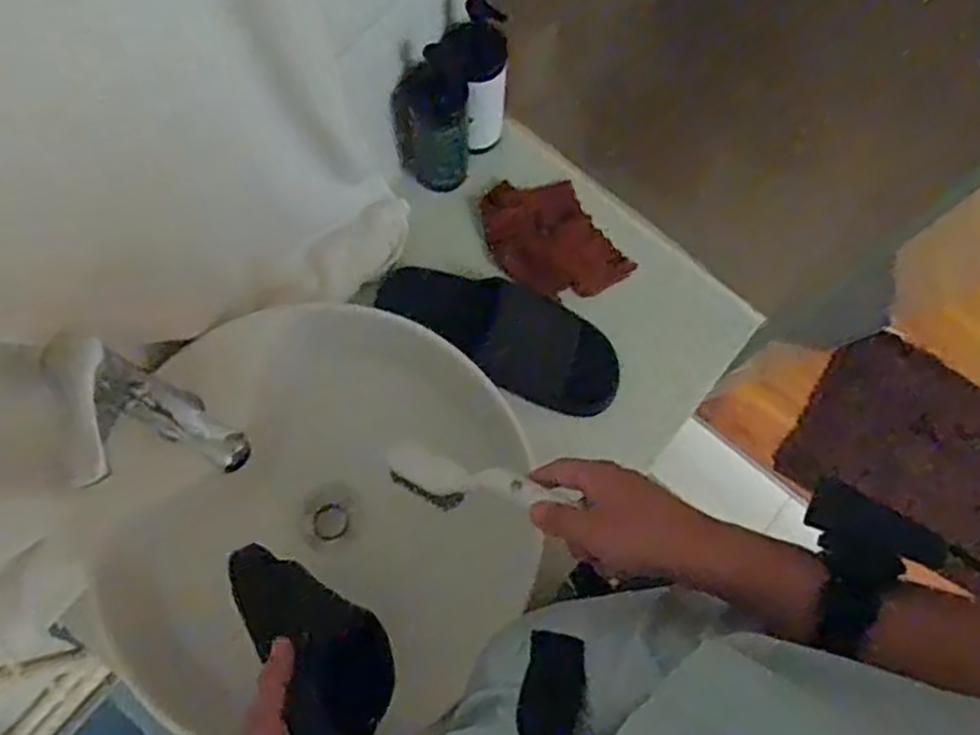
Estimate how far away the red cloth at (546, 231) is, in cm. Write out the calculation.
Edges: (500, 181), (591, 297)
Actual size parallel to the image plane: about 17.1 cm
Size in the image = sqrt((591 - 500)^2 + (297 - 181)^2) = 147 px
Focal length: about 740 px
Depth = focal length * actual size / size in the image = 740 * 17.1 / 147 = 86.1 cm
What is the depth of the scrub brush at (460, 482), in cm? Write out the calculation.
Edges: (389, 451), (580, 502)
Actual size parallel to the image plane: about 15.7 cm
Size in the image = sqrt((580 - 389)^2 + (502 - 451)^2) = 198 px
Depth = focal length * actual size / size in the image = 740 * 15.7 / 198 = 58.7 cm
